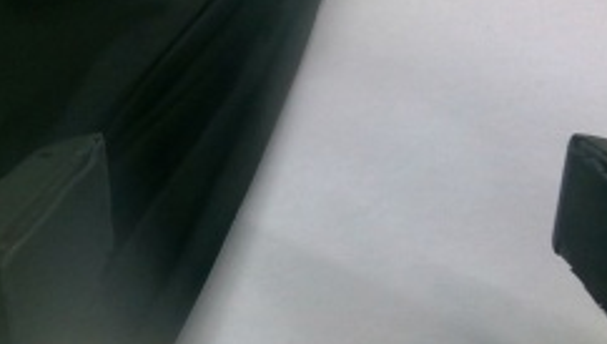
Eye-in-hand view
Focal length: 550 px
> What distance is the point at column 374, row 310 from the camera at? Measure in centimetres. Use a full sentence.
The point at column 374, row 310 appears at a camera distance of 13.0 centimeters.
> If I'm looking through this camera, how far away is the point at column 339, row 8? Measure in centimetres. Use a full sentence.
From where the picture was taken, the point at column 339, row 8 is about 17.9 centimeters away.
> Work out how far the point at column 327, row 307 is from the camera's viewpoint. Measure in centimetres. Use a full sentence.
Measured from the camera, the point at column 327, row 307 is 13.1 centimeters away.
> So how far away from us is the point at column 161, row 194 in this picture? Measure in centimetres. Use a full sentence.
The point at column 161, row 194 lies at roughly 14.2 centimeters from the camera.
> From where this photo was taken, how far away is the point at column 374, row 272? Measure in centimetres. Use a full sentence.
The estimated depth of the point at column 374, row 272 from the camera is 13.5 centimeters.
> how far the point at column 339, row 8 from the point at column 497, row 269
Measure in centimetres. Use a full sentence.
The point at column 339, row 8 and the point at column 497, row 269 are 9.6 centimeters apart.
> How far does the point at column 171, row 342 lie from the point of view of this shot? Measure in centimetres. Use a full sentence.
The distance from the camera to the point at column 171, row 342 is 12.7 centimeters.
